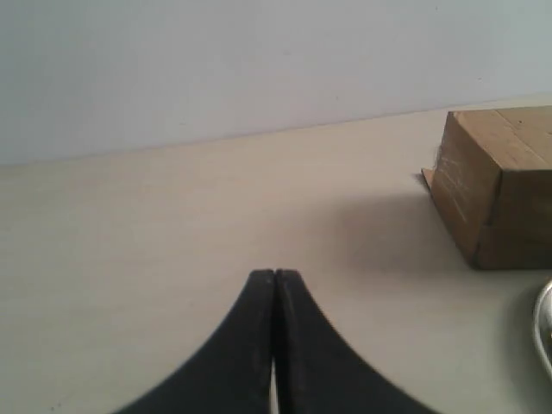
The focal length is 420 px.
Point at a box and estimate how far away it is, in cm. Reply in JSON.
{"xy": [489, 181], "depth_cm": 35.3}
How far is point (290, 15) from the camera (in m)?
0.614
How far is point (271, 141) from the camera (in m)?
0.671
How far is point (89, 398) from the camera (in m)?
0.308
